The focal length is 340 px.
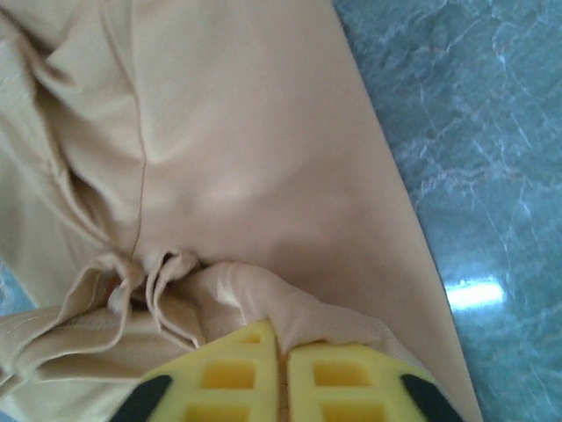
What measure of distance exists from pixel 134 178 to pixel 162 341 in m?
0.068

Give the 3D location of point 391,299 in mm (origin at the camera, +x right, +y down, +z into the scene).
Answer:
(39, 34, 126)

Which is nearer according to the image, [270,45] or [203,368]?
[203,368]

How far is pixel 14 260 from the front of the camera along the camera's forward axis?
0.191 metres

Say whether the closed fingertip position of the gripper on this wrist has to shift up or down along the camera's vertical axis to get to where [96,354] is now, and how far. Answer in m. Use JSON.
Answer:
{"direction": "down", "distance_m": 0.025}

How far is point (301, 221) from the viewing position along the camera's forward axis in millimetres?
125

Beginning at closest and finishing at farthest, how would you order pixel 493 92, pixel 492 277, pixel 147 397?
1. pixel 147 397
2. pixel 493 92
3. pixel 492 277

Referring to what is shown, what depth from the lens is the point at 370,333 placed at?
3.33 inches

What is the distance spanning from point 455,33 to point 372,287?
3.36 inches

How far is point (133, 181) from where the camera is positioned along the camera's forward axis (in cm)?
13.5

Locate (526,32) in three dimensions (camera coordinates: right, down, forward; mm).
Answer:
(64, -47, 90)

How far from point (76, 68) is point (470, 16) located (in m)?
0.121

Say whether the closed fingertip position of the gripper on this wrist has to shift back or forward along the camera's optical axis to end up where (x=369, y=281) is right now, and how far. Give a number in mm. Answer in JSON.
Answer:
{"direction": "forward", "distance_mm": 33}

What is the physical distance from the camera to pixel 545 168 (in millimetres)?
101

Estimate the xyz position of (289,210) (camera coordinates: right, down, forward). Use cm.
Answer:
(0.2, 0.1, 12.5)

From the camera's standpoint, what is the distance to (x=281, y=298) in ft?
0.317

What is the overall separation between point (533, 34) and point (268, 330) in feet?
0.339

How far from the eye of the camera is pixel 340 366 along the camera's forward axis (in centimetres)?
7.1

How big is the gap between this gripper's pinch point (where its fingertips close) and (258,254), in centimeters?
4.4

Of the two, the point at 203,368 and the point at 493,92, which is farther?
the point at 493,92

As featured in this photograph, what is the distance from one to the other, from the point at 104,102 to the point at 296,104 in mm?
69

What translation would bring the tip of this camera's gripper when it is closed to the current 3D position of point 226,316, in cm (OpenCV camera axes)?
(-2.3, 0.6, 3.9)

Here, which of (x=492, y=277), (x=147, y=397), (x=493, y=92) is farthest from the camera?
(x=492, y=277)

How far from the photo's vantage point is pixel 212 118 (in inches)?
4.68

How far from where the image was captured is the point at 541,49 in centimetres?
9.1

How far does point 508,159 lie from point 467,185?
0.013m

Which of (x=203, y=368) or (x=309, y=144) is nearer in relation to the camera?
(x=203, y=368)
